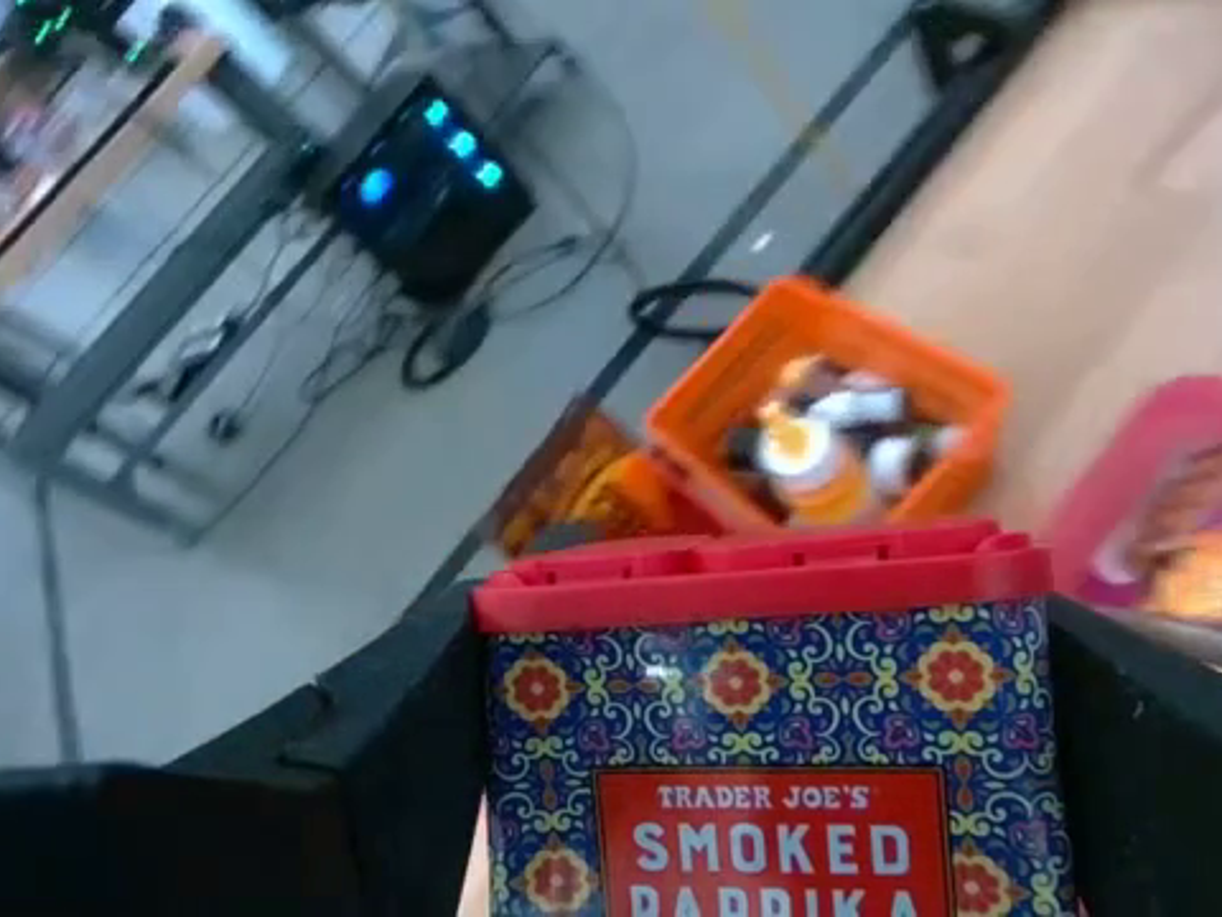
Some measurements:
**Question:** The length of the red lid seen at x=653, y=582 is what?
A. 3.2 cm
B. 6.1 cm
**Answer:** B. 6.1 cm

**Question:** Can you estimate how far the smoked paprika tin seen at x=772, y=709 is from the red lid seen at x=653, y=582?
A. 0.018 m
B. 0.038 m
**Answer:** A. 0.018 m

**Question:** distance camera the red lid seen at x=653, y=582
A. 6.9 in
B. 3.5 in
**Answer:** B. 3.5 in

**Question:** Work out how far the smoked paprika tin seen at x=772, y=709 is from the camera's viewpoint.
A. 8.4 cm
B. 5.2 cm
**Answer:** A. 8.4 cm

